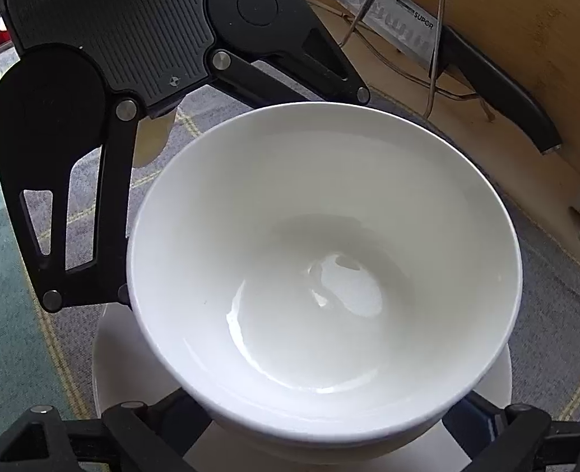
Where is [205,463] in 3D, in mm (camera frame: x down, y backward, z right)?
(91, -149, -36)

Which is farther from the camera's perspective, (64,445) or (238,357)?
(238,357)

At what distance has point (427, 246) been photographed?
133 mm

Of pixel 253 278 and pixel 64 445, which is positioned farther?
pixel 253 278

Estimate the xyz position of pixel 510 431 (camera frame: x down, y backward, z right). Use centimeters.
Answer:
(4.1, -7.2, 4.6)

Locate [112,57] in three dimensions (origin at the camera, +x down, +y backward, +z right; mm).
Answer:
(-61, -122, -60)

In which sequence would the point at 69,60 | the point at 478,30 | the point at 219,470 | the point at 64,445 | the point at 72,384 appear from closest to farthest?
1. the point at 64,445
2. the point at 69,60
3. the point at 219,470
4. the point at 72,384
5. the point at 478,30

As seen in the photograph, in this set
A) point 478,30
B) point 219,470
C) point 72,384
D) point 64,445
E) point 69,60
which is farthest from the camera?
point 478,30

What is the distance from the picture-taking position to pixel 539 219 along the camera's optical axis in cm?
27.9

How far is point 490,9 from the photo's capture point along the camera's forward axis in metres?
0.26

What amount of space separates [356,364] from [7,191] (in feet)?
0.41

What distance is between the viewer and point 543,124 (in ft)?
0.79

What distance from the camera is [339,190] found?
0.15 meters

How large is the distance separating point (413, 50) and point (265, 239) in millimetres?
264

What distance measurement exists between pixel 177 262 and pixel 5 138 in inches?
2.83

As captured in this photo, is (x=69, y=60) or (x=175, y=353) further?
(x=69, y=60)

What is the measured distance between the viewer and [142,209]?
107 millimetres

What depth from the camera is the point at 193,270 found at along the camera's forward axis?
0.405 feet

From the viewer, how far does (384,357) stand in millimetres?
125

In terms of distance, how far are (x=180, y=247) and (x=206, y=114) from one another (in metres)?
0.25

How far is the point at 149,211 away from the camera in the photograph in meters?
0.11

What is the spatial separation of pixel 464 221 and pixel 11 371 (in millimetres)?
239

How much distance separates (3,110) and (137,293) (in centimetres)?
8.0
